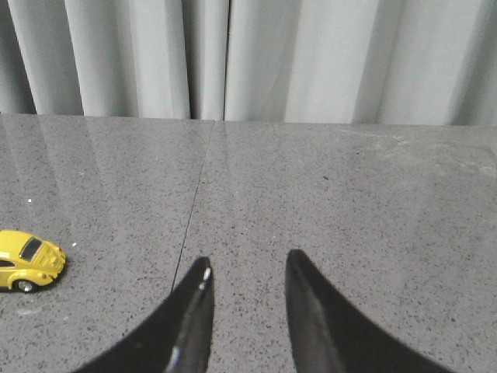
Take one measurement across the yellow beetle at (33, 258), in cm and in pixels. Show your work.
Physical size ~ 4.8 cm
Edges: (33, 235), (33, 291)
Size in the image = 291 - 235 = 56 px
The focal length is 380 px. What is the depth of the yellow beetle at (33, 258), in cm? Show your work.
Depth = focal length * physical size / size in the image = 380 * 4.8 / 56 = 32.6 cm
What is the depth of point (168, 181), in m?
0.50
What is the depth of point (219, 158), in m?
0.56
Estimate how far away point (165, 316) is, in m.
0.08
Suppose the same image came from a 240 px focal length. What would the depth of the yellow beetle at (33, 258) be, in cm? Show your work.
Depth = focal length * physical size / size in the image = 240 * 4.8 / 56 = 20.6 cm
